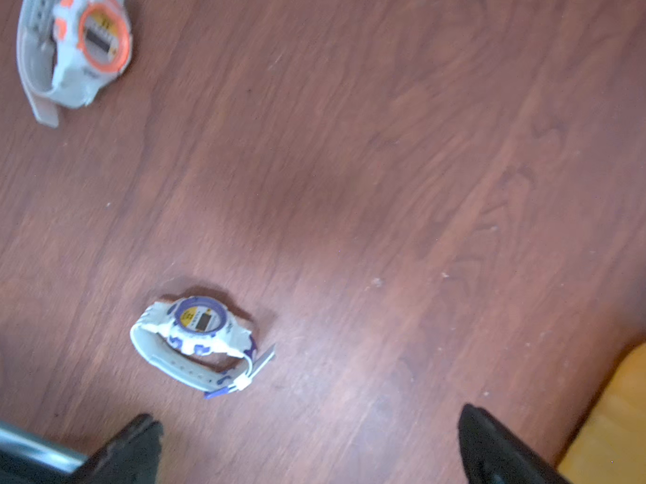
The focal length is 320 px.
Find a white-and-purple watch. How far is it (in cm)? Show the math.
Location: (193, 325)
Edge pixels: (150, 305), (249, 383)
Span in the image = √((249 − 150)² + (383 − 305)²) = 126 px
Real span ≈ 6.5 cm
Distance = focal length × real span / span in the image = 320 × 6.5 / 126 = 16.5 cm
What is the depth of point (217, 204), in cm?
17.6
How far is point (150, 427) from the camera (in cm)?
8.2
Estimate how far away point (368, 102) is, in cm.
18.0
